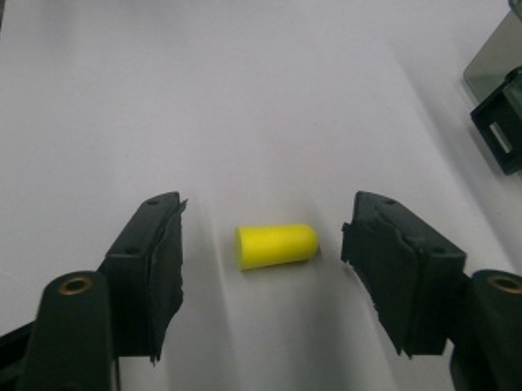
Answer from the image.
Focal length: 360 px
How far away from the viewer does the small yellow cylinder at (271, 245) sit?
Somewhere near 0.101 m.
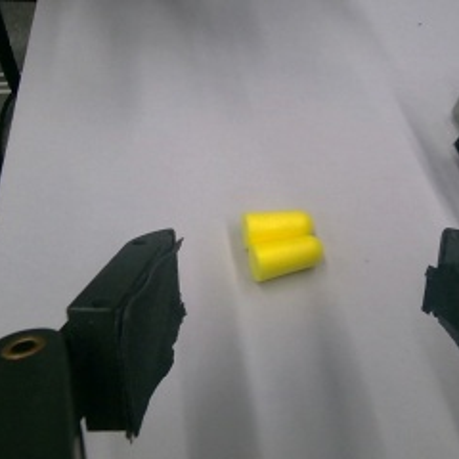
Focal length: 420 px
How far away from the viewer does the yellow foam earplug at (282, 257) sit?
Somewhere near 0.134 m.
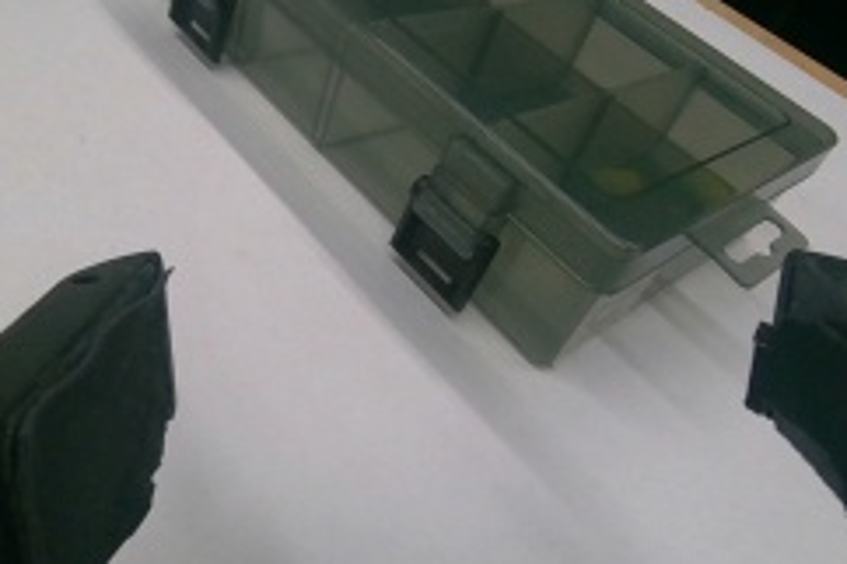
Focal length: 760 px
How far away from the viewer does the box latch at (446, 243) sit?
Somewhere near 0.188 m.
